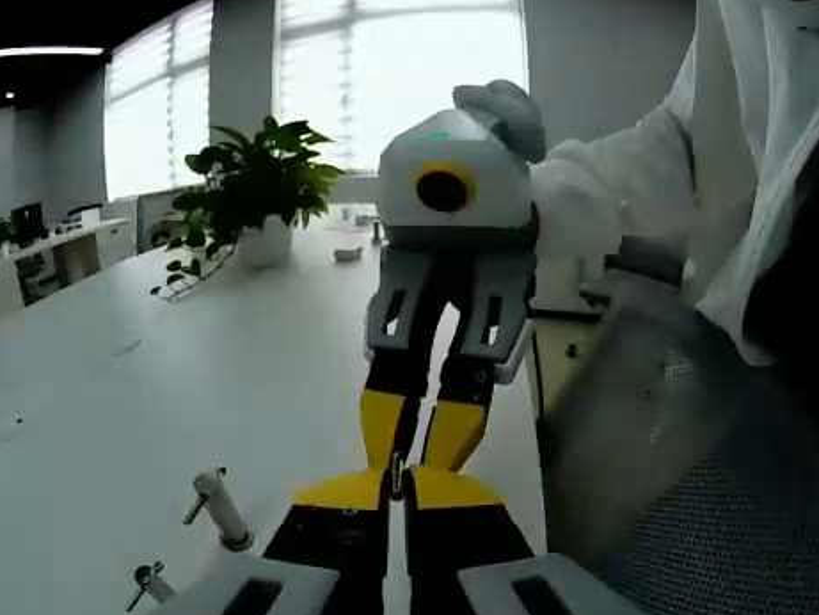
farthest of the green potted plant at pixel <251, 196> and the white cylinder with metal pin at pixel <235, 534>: green potted plant
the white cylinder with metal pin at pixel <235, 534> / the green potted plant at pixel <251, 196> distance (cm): 72
